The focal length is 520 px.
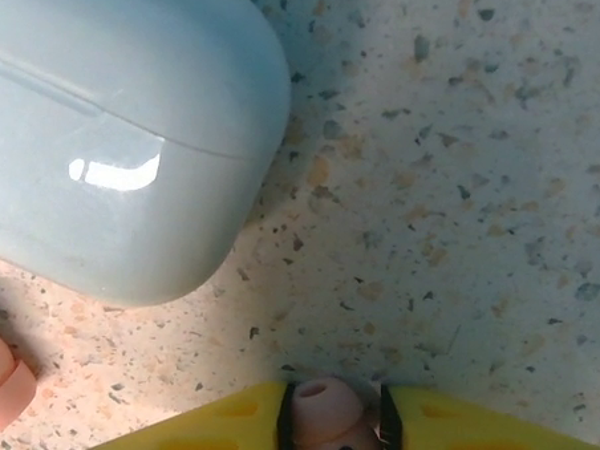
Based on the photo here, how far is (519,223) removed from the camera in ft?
0.240

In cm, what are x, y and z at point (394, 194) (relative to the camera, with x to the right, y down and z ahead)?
(1.4, -0.4, 7.4)

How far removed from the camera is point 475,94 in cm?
6.7

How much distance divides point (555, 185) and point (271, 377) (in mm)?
56

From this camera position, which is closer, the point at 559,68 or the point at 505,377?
the point at 559,68

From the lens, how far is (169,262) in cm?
6.4

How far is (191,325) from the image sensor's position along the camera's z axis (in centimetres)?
9.0

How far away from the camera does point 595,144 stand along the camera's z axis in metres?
0.067

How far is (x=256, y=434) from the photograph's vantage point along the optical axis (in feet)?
0.234

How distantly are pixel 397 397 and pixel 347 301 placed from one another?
0.056ft

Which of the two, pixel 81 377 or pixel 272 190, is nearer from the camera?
pixel 272 190

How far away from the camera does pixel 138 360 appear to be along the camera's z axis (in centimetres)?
9.5

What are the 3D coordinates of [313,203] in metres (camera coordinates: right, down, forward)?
(0.002, -0.003, 0.077)

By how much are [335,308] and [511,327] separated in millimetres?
28

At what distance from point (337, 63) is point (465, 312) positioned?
43 millimetres

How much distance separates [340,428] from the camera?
3.29 inches

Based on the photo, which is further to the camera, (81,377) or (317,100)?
(81,377)
